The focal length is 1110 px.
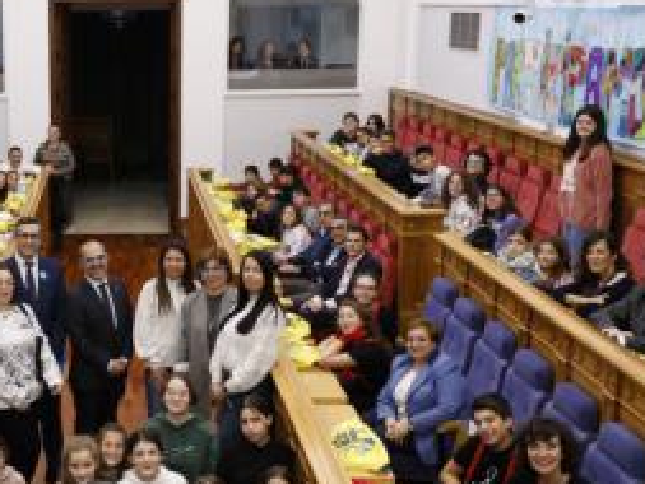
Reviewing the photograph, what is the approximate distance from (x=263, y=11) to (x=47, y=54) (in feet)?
9.67

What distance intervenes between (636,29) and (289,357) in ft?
13.9

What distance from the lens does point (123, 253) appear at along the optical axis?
12.6 m

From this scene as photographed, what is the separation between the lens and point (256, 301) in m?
5.94

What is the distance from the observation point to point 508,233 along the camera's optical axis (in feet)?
29.4

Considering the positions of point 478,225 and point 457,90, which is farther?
point 457,90

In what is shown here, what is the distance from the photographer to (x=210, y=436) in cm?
542

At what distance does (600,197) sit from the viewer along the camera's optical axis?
28.2 ft

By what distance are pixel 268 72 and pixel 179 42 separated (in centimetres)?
128

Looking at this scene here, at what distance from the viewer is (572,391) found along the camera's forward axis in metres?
5.34

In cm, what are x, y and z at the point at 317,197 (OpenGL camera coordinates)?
(-8, 46, -1170)

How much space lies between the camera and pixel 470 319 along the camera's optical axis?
260 inches

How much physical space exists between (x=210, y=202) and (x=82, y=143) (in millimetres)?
8192

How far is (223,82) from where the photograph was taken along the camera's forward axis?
1471cm

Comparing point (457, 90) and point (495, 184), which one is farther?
point (457, 90)

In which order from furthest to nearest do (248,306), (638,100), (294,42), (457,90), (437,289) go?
(294,42)
(457,90)
(638,100)
(437,289)
(248,306)

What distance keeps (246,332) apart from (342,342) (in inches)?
38.0

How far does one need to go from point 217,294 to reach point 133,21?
1260 centimetres

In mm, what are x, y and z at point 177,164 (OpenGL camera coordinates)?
(-1935, 1033, -14700)

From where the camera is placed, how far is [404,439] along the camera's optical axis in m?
5.94

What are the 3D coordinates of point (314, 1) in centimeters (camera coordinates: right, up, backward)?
(-14, 319, -1501)

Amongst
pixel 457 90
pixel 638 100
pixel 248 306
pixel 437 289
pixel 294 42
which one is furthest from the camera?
pixel 294 42
